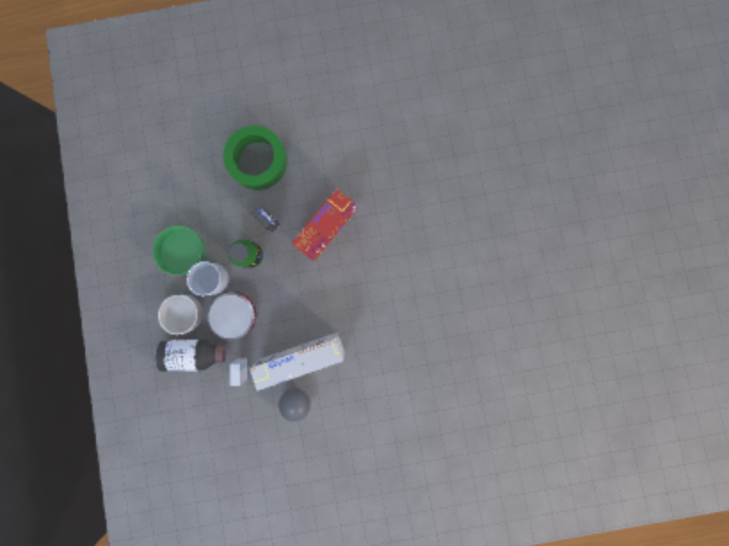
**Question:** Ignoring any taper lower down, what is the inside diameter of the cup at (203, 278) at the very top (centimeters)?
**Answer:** 5.6 cm

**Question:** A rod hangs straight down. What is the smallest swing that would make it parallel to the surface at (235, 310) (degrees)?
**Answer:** 90 degrees

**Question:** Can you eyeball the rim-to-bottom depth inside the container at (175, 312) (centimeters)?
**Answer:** 3.5 cm

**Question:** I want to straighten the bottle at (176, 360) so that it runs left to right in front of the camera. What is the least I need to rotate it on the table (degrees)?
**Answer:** 2 degrees

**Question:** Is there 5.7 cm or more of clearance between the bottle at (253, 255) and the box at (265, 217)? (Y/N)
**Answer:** N

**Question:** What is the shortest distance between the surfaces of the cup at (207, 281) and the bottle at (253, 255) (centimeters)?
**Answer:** 2.9 cm

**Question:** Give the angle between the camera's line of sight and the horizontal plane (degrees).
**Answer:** 89 degrees

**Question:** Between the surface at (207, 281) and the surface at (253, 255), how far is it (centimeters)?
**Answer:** 13.8 cm

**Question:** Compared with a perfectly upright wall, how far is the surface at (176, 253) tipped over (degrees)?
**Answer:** 90 degrees

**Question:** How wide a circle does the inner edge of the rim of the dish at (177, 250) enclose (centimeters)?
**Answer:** 8.7 cm

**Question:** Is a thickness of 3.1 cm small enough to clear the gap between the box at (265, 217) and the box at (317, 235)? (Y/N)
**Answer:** Y

